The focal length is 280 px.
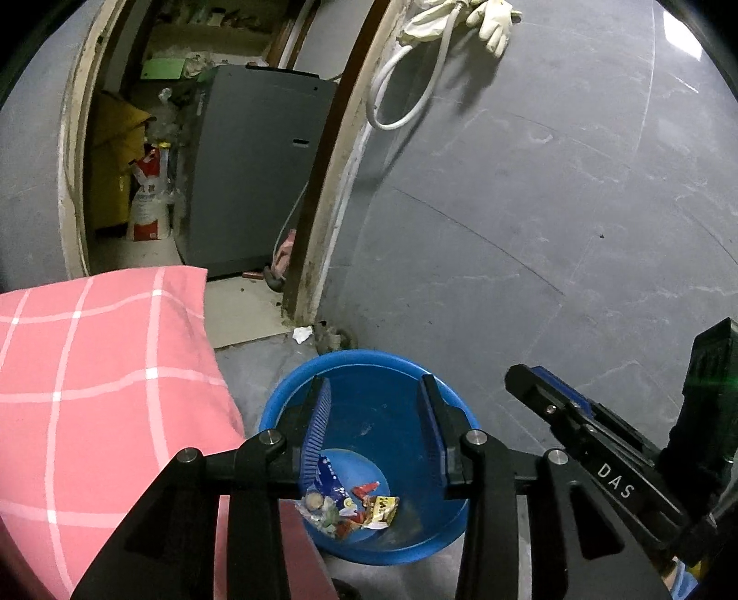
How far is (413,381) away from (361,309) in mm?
569

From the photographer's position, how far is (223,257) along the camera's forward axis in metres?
1.025

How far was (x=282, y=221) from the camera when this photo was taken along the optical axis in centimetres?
109.9

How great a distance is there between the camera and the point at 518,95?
42.5cm

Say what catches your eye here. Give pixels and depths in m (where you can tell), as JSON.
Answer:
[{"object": "collected trash", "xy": [351, 506], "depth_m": 0.425}, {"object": "pink-checked counter", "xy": [102, 369]}, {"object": "blue bin", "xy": [369, 358], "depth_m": 0.382}]

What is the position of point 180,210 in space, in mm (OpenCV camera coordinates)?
(-825, -435, 968)

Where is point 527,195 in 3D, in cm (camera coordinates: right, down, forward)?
(32.3, -23.8, 48.5)

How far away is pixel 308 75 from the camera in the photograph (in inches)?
29.48

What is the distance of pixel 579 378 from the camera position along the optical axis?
453mm

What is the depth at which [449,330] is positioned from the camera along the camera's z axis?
69.5 cm

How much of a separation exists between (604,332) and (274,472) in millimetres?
585

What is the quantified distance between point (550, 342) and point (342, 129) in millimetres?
740

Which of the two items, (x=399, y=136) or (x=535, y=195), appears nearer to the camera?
(x=535, y=195)

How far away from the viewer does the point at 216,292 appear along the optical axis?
3.355 ft

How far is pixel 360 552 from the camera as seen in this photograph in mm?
188

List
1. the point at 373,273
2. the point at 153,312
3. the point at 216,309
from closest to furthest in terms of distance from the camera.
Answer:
the point at 153,312 → the point at 373,273 → the point at 216,309

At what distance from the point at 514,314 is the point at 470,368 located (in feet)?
0.593
